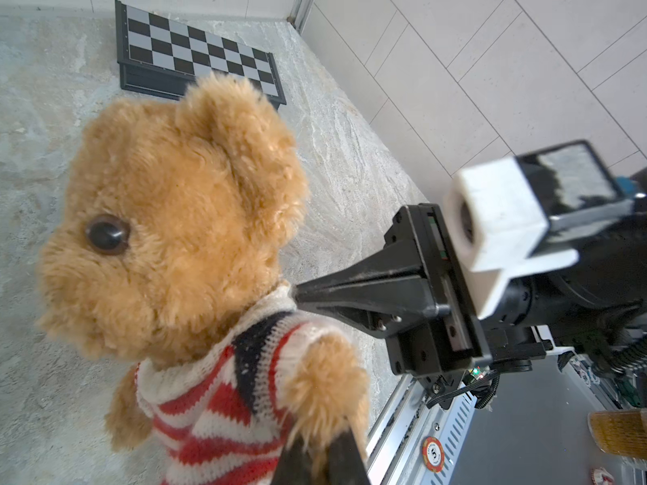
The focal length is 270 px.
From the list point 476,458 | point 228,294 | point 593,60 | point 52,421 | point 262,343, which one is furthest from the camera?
point 593,60

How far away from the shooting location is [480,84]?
57.8cm

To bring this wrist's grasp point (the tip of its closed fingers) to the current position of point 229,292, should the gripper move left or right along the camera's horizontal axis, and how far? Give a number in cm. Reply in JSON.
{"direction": "left", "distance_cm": 4.1}

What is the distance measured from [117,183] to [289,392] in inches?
3.82

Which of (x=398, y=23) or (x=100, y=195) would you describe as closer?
(x=100, y=195)

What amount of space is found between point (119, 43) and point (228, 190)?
43.5 centimetres

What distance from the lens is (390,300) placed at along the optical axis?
15.4 cm

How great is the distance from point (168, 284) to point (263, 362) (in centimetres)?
5.1

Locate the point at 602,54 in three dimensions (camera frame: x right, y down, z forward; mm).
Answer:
(450, -282, 465)

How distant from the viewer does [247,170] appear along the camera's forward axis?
0.371 ft

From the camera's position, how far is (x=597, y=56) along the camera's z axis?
469 mm

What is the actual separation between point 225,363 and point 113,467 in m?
0.241

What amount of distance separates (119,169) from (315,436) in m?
0.111

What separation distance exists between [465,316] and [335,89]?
65.9cm

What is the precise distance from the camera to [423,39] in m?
0.608

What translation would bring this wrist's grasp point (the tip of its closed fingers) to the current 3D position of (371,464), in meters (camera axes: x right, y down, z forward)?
(0.065, 0.213, 0.245)

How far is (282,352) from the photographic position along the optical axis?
0.304ft

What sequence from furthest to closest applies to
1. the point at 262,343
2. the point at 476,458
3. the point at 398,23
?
the point at 398,23 → the point at 476,458 → the point at 262,343

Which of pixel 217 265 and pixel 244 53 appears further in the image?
pixel 244 53

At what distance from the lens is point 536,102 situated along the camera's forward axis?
53.6 centimetres

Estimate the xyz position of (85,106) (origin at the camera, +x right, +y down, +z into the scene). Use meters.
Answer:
(-0.317, -0.169, 0.364)

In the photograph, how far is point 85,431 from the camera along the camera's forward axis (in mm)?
231

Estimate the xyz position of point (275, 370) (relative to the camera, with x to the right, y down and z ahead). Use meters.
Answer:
(-0.016, 0.040, 0.088)

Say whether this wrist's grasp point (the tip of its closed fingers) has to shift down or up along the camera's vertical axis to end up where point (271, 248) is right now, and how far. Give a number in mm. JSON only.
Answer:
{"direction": "up", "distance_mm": 53}

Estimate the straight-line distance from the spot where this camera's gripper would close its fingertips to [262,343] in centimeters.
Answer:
3.1

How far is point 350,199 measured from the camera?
540 mm

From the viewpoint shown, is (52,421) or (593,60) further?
(593,60)
